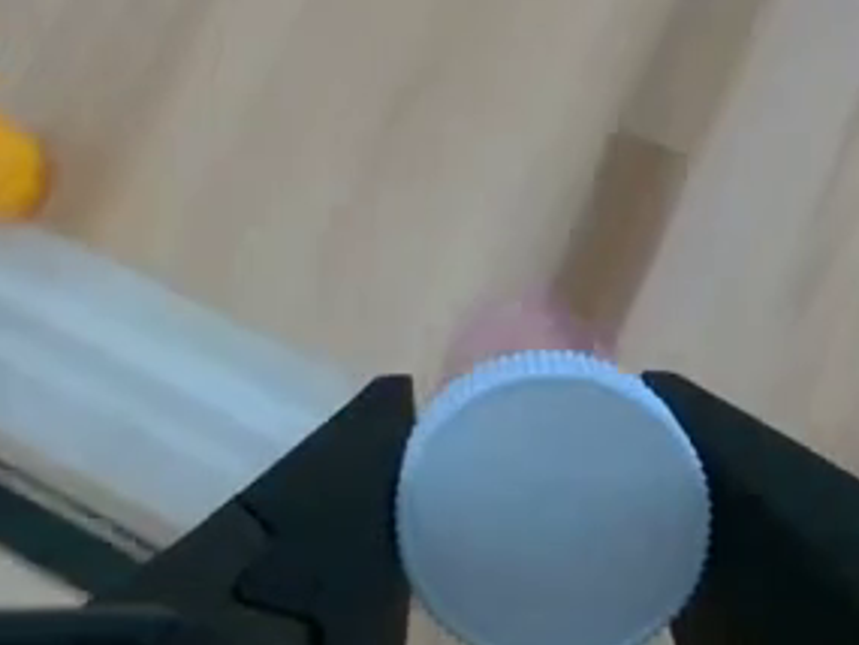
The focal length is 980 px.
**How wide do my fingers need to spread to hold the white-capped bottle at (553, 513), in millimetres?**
27 millimetres

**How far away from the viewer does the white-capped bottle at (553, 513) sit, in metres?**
0.080 metres

